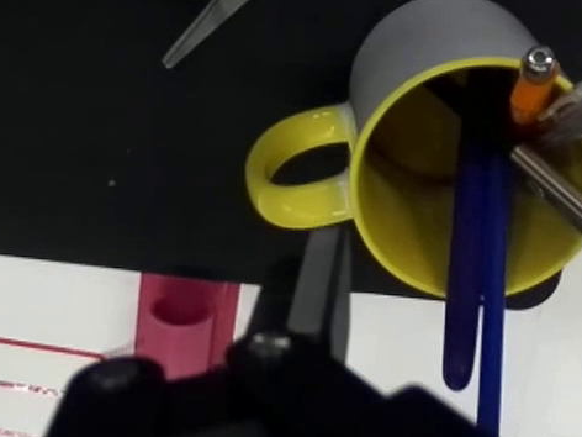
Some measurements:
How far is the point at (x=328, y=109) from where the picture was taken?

33.1 centimetres.

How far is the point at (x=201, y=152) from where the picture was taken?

36.0 centimetres.

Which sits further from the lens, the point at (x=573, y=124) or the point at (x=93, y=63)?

The point at (x=93, y=63).

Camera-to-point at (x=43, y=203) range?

37.8 centimetres.

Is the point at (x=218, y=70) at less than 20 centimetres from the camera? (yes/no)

No.

